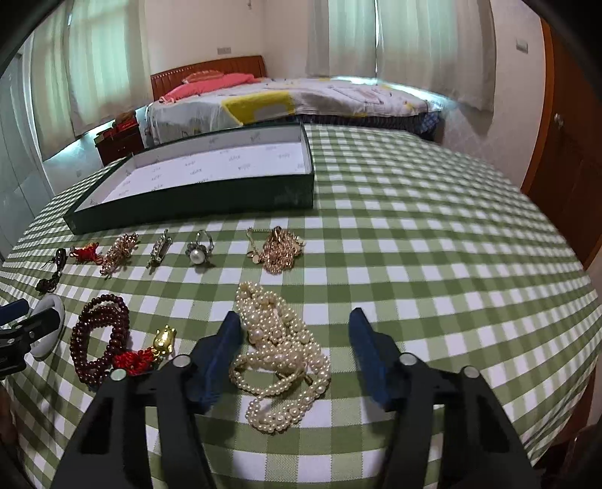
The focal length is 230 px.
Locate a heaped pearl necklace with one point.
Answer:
(280, 356)

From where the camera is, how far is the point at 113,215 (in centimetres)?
19.6

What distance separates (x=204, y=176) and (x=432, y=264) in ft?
0.902

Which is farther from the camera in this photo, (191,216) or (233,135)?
(233,135)

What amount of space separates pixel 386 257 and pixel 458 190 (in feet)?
0.628

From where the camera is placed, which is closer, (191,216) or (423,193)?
(191,216)

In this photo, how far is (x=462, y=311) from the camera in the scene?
121 mm

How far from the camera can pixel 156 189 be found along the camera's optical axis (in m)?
0.265

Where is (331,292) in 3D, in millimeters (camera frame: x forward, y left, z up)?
(141, -24, -21)

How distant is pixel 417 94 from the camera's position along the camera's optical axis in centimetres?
112.4

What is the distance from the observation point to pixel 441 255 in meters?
0.158

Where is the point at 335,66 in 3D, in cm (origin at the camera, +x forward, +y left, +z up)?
(140.4, -34.7, 159.9)

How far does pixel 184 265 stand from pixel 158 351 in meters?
0.073

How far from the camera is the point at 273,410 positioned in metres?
0.091

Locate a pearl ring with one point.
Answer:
[198,251]

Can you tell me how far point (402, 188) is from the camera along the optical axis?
23.4 cm

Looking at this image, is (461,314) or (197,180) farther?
(197,180)

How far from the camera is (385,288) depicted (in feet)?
0.461

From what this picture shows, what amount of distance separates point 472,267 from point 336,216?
0.128 metres
